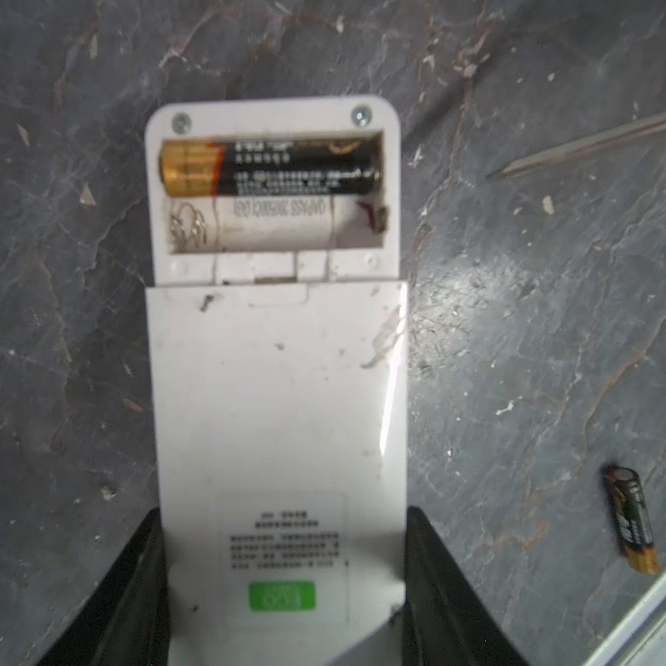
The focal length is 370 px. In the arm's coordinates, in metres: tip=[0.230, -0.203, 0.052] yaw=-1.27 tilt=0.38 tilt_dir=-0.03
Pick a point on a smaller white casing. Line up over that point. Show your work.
Smaller white casing: pixel (279, 303)
Going straight down, the gripper lands at: (281, 537)
Offset right in the image ≈ -0.002 m
Offset up in the image ≈ 0.056 m
Image right, in the arm's axes = (cos(yaw), sin(yaw)) = (cos(-1.27), sin(-1.27)) = (0.296, -0.955)
Image up, in the arm's axes = (-sin(yaw), cos(yaw)) = (0.955, 0.296)
Move = offset right · image right + offset up · image up = -0.002 · (0.296, -0.955) + 0.056 · (0.955, 0.296) = (0.053, 0.018) m
New position = tip + move = (0.230, -0.203) + (0.053, 0.018) = (0.283, -0.185) m
Length of the move = √(0.053² + 0.018²) = 0.056 m
Lined up before the move (within 0.02 m)? 0.056 ≥ 0.02, so no
